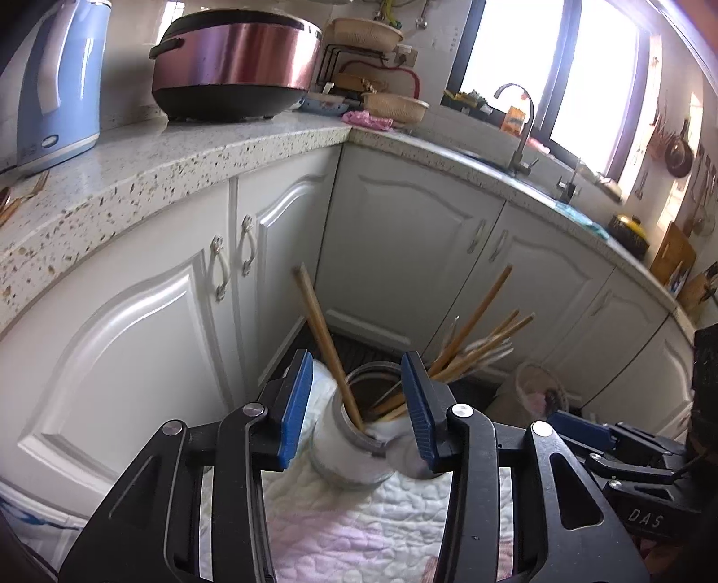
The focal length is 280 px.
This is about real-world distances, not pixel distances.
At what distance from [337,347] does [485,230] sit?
0.67 metres

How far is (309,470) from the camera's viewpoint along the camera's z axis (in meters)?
0.26

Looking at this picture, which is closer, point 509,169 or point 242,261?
point 242,261

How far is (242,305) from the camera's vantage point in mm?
482

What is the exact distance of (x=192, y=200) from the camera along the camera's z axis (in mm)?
250

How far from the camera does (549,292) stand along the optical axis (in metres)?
0.71

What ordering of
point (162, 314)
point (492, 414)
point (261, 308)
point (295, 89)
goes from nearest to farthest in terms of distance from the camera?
point (162, 314) < point (295, 89) < point (261, 308) < point (492, 414)

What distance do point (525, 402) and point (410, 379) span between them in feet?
2.79

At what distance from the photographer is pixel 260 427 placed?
7.6 cm

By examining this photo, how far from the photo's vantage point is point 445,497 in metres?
0.25

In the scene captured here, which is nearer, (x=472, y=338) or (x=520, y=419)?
(x=520, y=419)

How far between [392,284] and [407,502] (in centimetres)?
68.8

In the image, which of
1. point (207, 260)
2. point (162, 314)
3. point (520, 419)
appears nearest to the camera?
point (162, 314)

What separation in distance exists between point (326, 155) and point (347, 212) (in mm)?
213

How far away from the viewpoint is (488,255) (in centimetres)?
72.1

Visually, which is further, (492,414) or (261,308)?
(492,414)

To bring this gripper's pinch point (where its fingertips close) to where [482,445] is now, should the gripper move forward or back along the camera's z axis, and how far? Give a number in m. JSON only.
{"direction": "back", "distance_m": 0.071}

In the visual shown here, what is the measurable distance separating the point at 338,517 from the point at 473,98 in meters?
1.37

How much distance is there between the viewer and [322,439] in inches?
8.81

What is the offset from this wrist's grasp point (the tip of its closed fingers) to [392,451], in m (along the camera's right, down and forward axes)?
(0.027, 0.078, 0.043)

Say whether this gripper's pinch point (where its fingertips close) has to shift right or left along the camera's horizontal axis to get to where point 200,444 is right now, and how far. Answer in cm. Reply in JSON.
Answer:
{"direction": "left", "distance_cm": 4.7}

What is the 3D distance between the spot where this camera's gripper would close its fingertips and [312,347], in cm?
88.8

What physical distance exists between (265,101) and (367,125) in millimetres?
351

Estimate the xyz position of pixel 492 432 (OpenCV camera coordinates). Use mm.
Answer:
(39, 39, 64)

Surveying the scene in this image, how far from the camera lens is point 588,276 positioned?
63.5 cm

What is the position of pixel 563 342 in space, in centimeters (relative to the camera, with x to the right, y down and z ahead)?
(76.2, 18.1, 79.2)

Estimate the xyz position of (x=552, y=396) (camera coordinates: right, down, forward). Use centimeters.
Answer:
(74.4, 38.7, 79.4)
